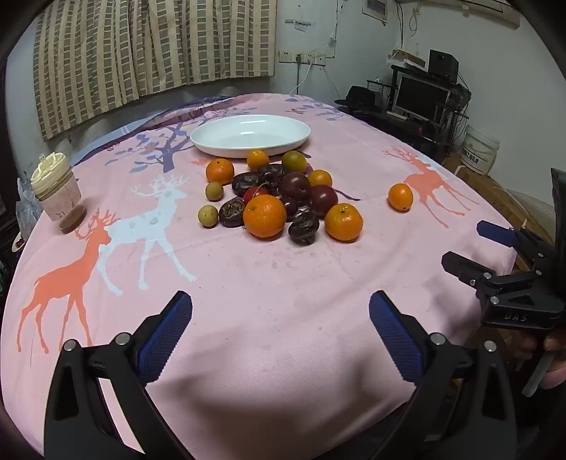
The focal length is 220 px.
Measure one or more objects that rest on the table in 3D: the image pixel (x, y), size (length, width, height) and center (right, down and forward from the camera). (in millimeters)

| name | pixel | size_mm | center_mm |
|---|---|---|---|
| dark dried date | [302, 230] | [30, 24, 24] | [22, 0, 226] |

